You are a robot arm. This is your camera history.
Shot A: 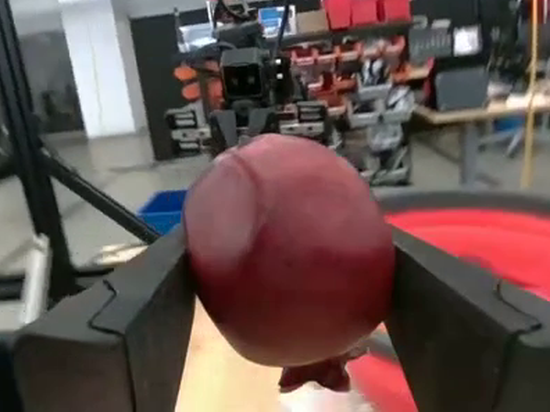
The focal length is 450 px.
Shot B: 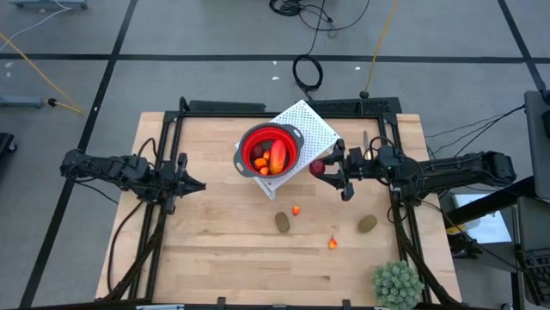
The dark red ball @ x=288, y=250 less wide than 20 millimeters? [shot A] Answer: no
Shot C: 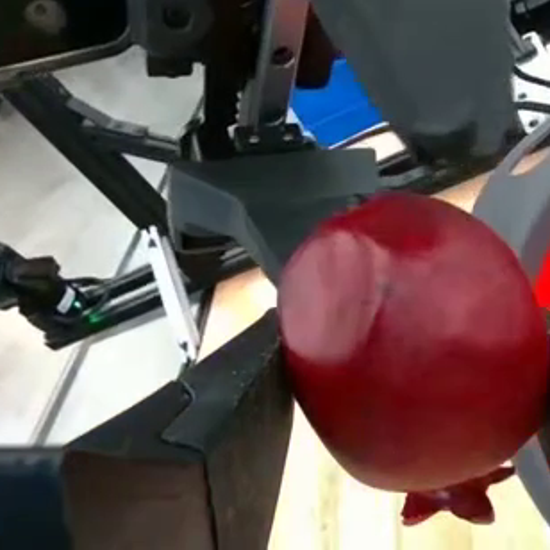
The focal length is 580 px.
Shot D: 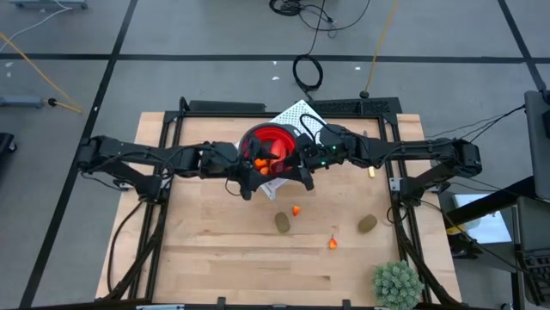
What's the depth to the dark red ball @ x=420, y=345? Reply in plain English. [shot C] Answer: I'd estimate 79 millimeters.
